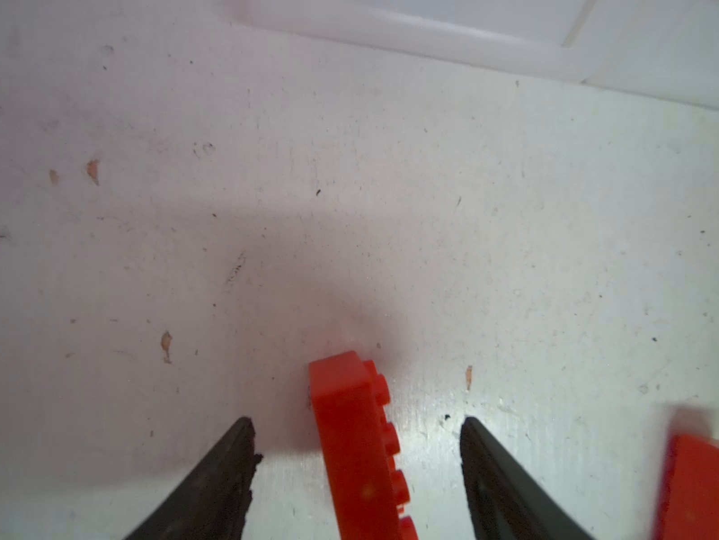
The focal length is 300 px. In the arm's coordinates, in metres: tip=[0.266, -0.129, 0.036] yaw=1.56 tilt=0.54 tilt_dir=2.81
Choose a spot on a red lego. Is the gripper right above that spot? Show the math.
Red lego: at (357, 449)
Spot straight below the gripper: (354, 439)
Error right in the picture ≈ 0.000 m
Error up in the picture ≈ -0.003 m
Picture right, in the arm's axes = (cos(yaw), sin(yaw)) = (cos(1.56), sin(1.56)) = (0.011, 1.000)
Picture up, in the arm's axes = (-sin(yaw), cos(yaw)) = (-1.000, 0.011)
Move = error right × picture right + error up × picture up = 0.000 × (0.011, 1.000) + (-0.003) × (-1.000, 0.011) = (0.003, 0.000) m
New position = tip + move = (0.266, -0.129) + (0.003, 0.000) = (0.269, -0.129) m
Length of the move = √(0.003² + 0.000²) = 0.003 m
Lined up (within 0.02 m)? 0.003 < 0.02, so yes
